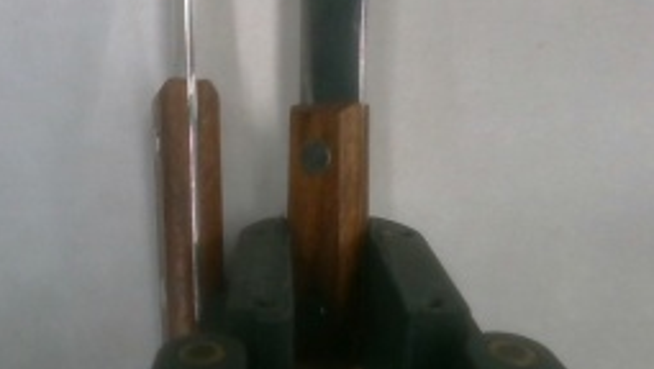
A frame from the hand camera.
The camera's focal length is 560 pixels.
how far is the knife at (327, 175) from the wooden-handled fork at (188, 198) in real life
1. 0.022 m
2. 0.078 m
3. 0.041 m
1.
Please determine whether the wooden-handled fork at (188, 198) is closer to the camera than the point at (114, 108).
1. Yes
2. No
1.
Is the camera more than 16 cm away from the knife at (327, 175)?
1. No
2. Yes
1.
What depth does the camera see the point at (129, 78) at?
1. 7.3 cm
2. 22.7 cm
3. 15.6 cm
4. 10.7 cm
4.
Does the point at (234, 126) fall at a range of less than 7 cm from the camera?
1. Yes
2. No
2.
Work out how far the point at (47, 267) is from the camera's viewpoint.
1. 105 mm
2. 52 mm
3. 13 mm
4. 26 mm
1.
